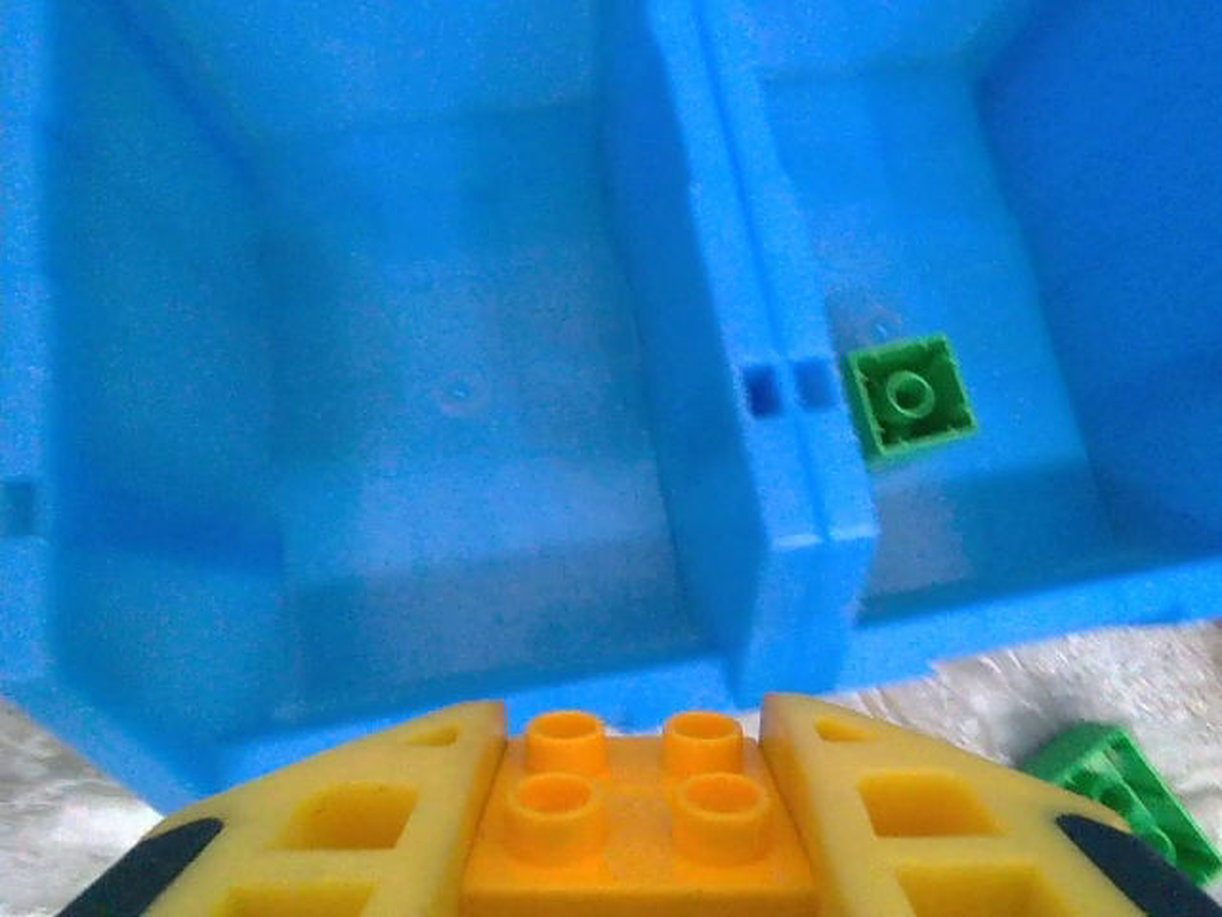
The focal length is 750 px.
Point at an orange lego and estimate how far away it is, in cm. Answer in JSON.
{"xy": [600, 826], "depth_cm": 6.8}
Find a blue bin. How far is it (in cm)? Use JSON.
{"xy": [430, 325], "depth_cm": 26.2}
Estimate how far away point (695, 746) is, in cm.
7.9
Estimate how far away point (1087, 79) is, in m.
0.245
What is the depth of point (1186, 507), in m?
0.225
